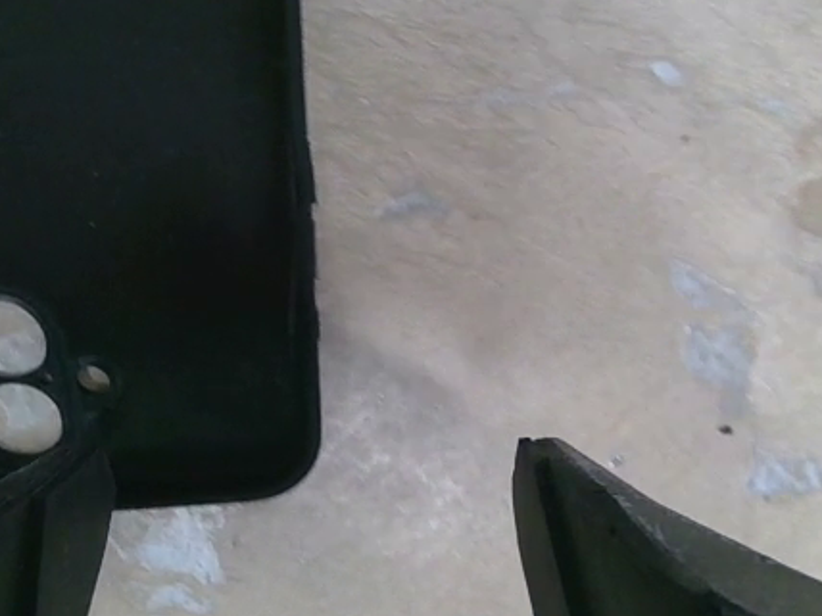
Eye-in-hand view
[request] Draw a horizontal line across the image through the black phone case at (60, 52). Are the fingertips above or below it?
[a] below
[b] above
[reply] [a]
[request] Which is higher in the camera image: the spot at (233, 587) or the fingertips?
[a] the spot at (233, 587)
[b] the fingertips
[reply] [b]
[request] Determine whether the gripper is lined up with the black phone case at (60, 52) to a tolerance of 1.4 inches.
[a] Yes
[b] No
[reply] [b]
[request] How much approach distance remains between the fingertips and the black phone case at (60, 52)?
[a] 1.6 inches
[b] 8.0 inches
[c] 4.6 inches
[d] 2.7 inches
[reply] [a]
